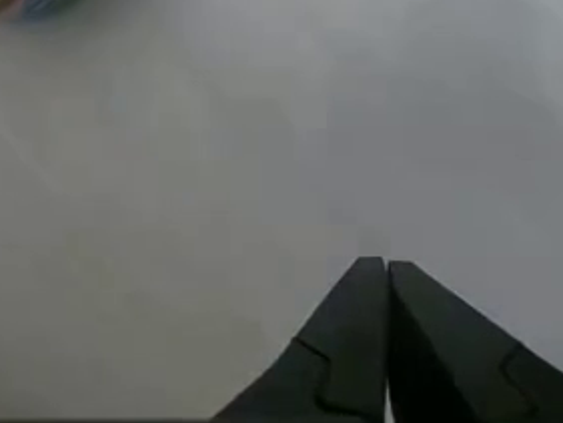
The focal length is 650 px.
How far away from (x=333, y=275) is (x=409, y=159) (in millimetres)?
49

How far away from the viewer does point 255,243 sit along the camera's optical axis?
0.230m

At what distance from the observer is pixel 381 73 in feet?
0.664

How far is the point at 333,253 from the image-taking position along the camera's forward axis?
0.223m

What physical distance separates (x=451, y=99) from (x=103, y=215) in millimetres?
132

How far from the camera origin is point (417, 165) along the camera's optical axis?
0.679ft

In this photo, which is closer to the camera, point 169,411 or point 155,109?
point 155,109

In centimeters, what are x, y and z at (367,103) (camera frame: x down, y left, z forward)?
(-3.5, -2.8, 20.6)

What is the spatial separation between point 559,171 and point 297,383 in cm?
15.7

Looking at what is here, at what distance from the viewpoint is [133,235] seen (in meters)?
0.243

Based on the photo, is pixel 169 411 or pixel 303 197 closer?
pixel 303 197

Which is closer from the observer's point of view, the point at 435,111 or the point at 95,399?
the point at 435,111

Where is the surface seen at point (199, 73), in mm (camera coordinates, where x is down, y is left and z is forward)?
(-47, 27, 220)

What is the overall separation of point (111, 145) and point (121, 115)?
0.012 meters

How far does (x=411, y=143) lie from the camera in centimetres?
20.5

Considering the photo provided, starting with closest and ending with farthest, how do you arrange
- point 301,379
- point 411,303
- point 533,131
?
point 301,379
point 411,303
point 533,131

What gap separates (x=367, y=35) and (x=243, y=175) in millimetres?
64

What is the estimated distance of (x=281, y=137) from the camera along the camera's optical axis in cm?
21.7

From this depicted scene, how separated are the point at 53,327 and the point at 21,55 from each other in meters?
0.105

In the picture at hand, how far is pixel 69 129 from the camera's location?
0.239 metres

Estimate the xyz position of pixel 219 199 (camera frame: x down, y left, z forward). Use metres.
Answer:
(-0.004, 0.021, 0.229)

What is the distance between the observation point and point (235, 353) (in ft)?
0.799

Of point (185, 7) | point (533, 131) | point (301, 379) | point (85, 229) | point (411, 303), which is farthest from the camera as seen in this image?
point (85, 229)
